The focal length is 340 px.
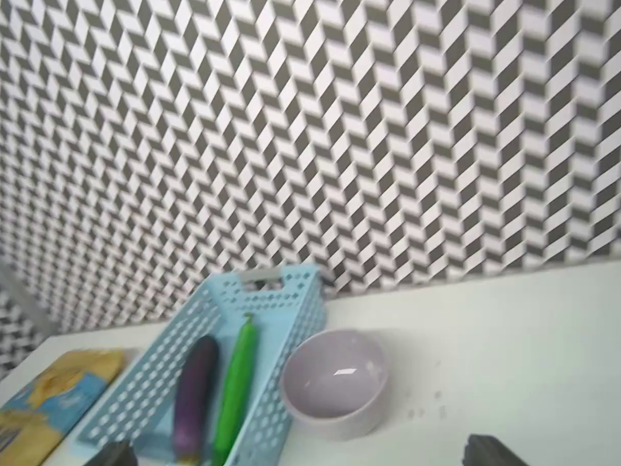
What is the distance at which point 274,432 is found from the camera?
337mm

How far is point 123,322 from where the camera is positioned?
2.268 feet

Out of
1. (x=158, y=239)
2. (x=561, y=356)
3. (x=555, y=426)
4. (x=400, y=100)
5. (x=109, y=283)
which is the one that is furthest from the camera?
(x=109, y=283)

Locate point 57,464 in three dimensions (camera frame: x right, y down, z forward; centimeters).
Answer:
(-33.7, 28.8, 40.5)

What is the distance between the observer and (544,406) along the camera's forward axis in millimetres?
320

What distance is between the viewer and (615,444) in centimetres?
28.2

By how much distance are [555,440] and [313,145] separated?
0.374m

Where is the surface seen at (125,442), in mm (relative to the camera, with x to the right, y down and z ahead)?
(-47, 50, 80)

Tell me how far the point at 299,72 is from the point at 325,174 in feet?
0.406

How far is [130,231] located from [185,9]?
342mm

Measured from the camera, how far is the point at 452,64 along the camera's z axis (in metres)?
0.402

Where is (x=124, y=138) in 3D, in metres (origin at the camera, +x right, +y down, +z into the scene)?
(-0.282, -0.132, 0.496)

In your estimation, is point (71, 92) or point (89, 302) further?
point (89, 302)

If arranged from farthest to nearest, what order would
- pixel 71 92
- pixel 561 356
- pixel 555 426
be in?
pixel 71 92
pixel 561 356
pixel 555 426

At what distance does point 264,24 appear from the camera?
406mm

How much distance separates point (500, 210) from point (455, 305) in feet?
0.415

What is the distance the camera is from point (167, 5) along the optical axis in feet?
1.342

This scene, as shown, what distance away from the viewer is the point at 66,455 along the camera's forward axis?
41.3 centimetres

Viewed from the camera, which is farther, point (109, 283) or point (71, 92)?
point (109, 283)

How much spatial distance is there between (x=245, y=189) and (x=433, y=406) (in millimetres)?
350

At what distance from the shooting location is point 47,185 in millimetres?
562

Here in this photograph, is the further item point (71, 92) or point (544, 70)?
point (71, 92)

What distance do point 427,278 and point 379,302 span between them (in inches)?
3.02
